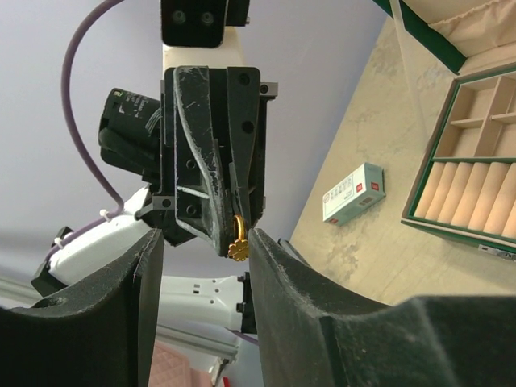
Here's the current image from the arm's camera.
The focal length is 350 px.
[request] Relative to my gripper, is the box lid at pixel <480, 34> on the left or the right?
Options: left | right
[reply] right
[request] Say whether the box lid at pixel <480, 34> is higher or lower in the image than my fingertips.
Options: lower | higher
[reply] higher
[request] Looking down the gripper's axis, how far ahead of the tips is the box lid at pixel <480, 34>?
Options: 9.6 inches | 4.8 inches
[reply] 9.6 inches
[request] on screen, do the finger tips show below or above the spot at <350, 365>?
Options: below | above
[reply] above
